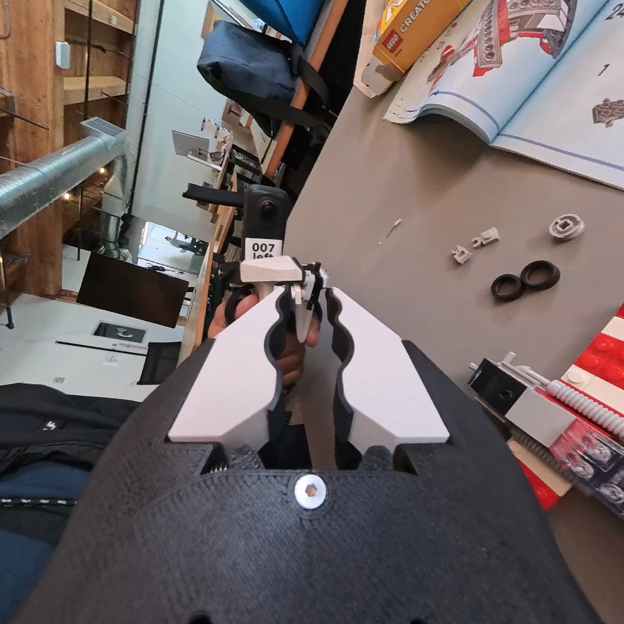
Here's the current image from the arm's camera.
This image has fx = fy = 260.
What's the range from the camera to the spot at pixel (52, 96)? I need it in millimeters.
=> 3246 millimeters
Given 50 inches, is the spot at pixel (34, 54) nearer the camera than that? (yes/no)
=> no
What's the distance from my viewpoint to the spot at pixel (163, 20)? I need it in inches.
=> 173.9 inches
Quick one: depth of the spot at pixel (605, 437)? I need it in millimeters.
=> 90 millimeters
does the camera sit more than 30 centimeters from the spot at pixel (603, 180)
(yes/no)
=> no
